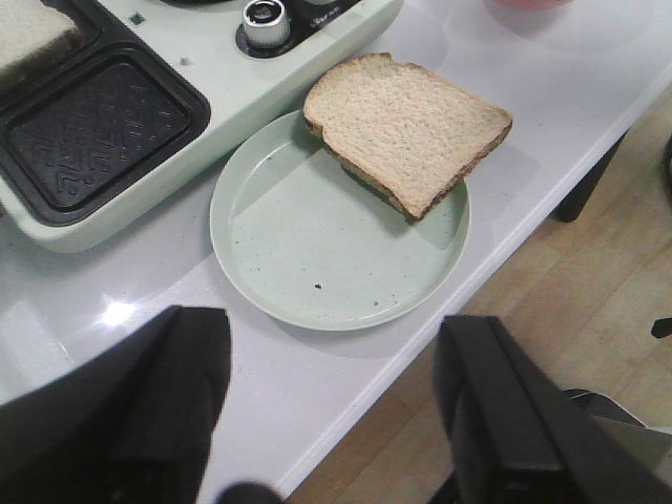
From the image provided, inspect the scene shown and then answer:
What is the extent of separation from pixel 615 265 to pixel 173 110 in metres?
1.082

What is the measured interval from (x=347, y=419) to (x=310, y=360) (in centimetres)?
4.3

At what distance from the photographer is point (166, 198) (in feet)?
1.314

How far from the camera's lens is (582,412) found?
81 mm

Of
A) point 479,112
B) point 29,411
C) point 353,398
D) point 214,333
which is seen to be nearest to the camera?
point 29,411

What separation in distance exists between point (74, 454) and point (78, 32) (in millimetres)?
414

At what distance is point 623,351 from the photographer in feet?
3.481

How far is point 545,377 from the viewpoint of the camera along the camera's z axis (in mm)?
89

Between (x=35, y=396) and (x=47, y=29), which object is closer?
(x=35, y=396)

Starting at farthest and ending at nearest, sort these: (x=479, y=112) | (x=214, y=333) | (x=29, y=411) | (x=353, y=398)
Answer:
(x=479, y=112)
(x=353, y=398)
(x=214, y=333)
(x=29, y=411)

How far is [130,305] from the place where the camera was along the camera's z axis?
1.190ft

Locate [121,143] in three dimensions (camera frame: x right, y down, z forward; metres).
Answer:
(-0.149, -0.059, 0.358)

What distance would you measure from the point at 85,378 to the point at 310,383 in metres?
0.262

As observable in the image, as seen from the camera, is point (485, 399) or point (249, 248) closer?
point (485, 399)

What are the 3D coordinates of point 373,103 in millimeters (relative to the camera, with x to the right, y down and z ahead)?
(28, -95, 391)

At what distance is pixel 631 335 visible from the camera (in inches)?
42.29

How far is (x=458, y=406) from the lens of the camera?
94 millimetres

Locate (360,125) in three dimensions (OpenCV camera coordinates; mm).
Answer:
(18, -76, 381)

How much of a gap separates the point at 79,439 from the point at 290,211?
31.8 centimetres

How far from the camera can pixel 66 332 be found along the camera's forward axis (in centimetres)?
35.6

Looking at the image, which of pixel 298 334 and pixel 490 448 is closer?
pixel 490 448

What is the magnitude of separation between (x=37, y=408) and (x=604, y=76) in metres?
0.470

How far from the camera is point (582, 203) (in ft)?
3.776
